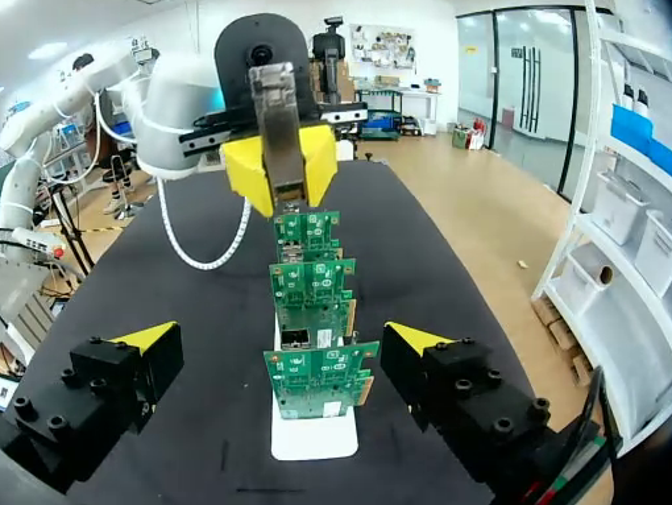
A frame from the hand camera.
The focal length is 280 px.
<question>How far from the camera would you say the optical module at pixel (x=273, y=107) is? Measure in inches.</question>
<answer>The distance between the lens and the optical module at pixel (x=273, y=107) is 3 inches.</answer>
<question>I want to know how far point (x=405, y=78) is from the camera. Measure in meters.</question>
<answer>Seen from the camera, point (x=405, y=78) lies at a depth of 3.59 meters.</answer>
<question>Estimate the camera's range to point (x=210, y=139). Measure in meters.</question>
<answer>From where the picture was taken, point (x=210, y=139) is about 0.17 meters away.</answer>
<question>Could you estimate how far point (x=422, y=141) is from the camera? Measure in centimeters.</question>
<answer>In this image, the depth of point (x=422, y=141) is roughly 362 centimeters.</answer>
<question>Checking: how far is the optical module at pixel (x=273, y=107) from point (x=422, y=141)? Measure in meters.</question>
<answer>Taking depth into account, the optical module at pixel (x=273, y=107) and point (x=422, y=141) are 4.05 meters apart.</answer>
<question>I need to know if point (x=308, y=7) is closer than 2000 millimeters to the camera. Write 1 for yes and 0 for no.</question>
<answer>0</answer>
